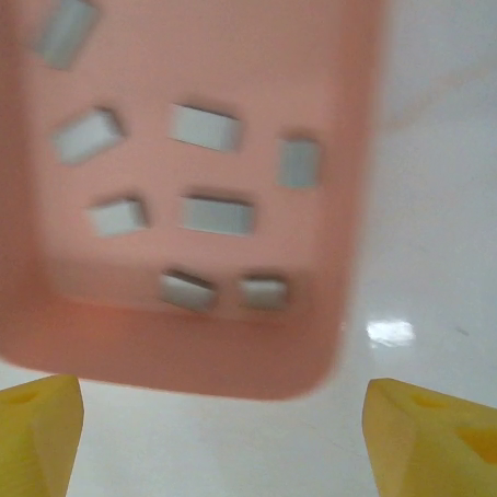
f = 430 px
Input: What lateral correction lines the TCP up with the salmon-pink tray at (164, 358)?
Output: 0.023 metres left
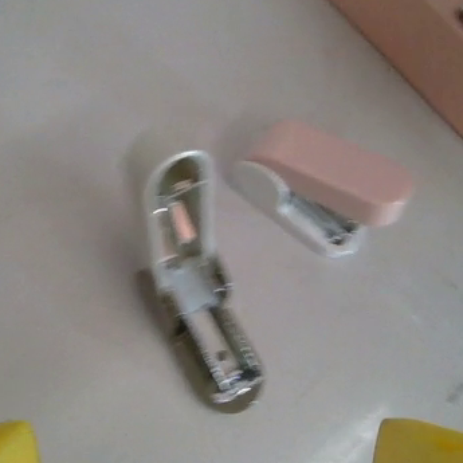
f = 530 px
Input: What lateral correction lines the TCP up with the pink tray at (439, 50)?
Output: 0.110 metres right
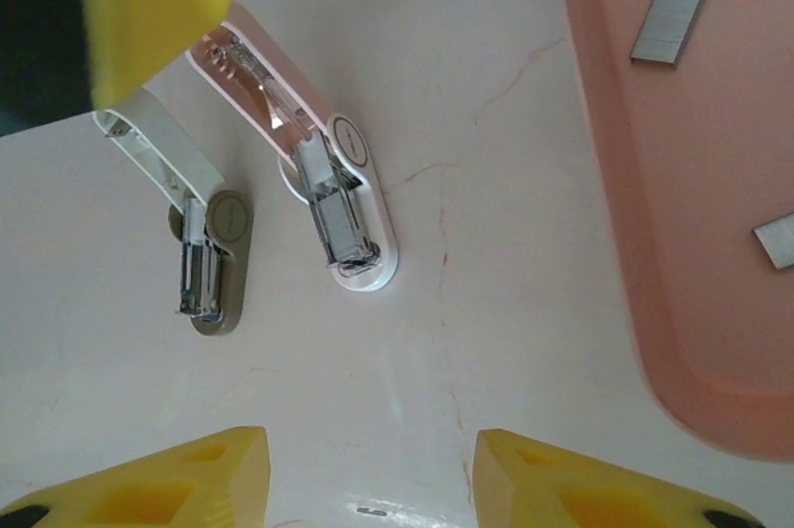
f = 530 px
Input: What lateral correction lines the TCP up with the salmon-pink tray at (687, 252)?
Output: 0.090 metres right
